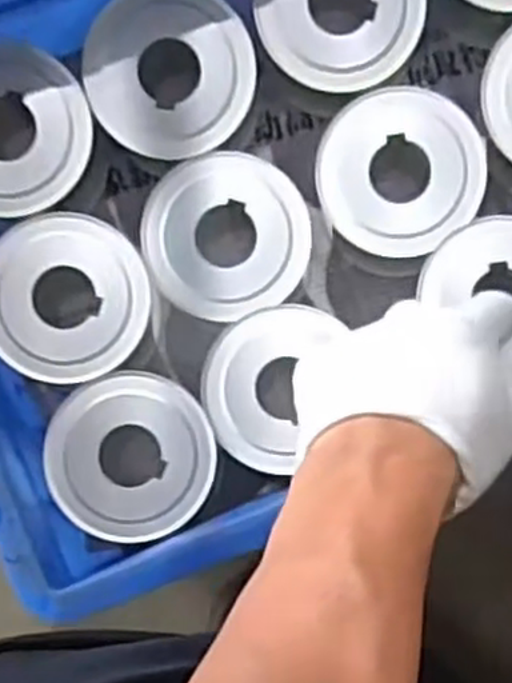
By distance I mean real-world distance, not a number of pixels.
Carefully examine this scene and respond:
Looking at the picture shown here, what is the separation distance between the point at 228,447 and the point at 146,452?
42 millimetres

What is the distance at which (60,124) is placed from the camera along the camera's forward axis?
18.68 inches

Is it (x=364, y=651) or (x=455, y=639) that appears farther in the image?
(x=455, y=639)

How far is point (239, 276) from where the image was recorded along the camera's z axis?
0.47m

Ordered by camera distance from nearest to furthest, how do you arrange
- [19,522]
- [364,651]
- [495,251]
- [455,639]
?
[364,651] < [19,522] < [495,251] < [455,639]

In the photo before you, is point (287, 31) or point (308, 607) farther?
point (287, 31)

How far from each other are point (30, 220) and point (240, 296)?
0.11 m

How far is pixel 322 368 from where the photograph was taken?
0.40 m

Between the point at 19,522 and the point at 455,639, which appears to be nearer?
the point at 19,522

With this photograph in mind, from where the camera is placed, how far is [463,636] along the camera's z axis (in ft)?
2.10

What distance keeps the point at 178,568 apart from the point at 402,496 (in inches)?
5.68

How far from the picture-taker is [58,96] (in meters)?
0.47

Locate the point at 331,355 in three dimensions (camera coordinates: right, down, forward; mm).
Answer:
(35, 7, 404)

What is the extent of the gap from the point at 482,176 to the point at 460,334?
11.8 cm

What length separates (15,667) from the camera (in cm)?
28.4

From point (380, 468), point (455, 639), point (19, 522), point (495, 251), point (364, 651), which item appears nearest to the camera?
point (364, 651)

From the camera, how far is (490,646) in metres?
0.64

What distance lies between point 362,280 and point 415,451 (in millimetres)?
218

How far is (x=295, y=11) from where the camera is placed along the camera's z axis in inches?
18.47

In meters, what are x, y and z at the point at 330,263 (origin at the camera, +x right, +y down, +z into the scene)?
(0.043, -0.043, 0.517)

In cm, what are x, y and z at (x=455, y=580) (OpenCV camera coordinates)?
(15.2, 18.3, 64.8)

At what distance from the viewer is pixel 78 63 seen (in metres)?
0.47

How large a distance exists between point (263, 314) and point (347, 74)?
5.09 inches
